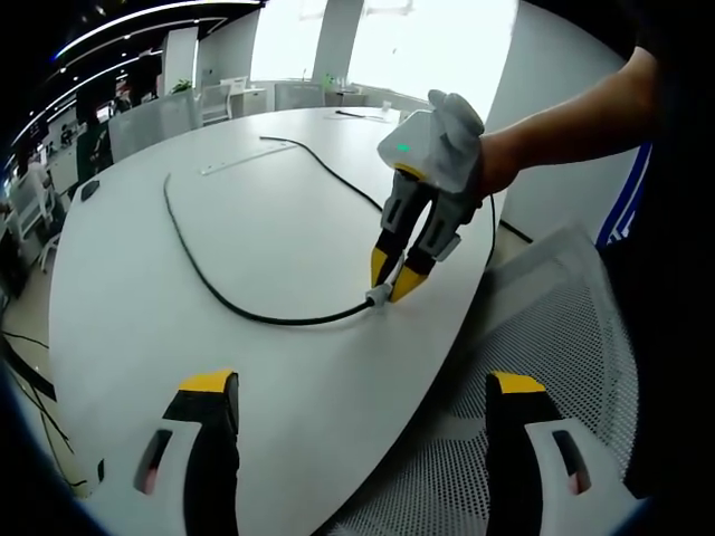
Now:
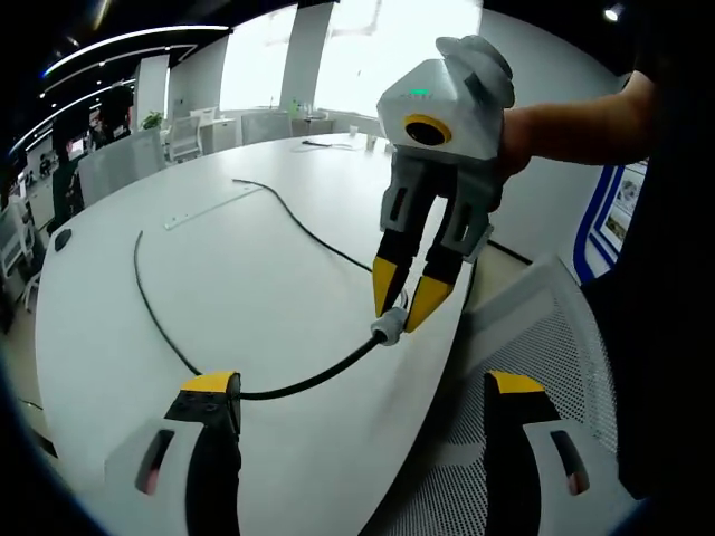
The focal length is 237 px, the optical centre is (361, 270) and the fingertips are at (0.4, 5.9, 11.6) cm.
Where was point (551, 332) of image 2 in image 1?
[571, 297]
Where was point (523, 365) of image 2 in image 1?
[543, 330]
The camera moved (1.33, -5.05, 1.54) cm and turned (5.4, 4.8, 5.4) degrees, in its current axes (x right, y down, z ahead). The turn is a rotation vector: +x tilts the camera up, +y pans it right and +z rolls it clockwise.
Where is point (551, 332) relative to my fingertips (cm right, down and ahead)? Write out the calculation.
Match in image 1: (571, 297)
Lens distortion: too large to triangulate
Depth ≈ 20.4 cm
Right of the camera ≈ 22.2 cm
Down from the camera ≈ 7.2 cm
From the fingertips = (right, down, depth) - fingertips = (22.2, 7.2, 20.4) - (0.4, 5.9, 11.6) = (21.8, 1.3, 8.8) cm
Would the fingertips close on that exact spot? no
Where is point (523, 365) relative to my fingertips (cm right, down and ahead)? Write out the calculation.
Match in image 1: (543, 330)
Lens distortion: too large to triangulate
Depth ≈ 21.5 cm
Right of the camera ≈ 19.1 cm
Down from the camera ≈ 11.2 cm
From the fingertips = (right, down, depth) - fingertips = (19.1, 11.2, 21.5) - (0.4, 5.9, 11.6) = (18.7, 5.3, 9.9) cm
Would the fingertips close on that exact spot? no
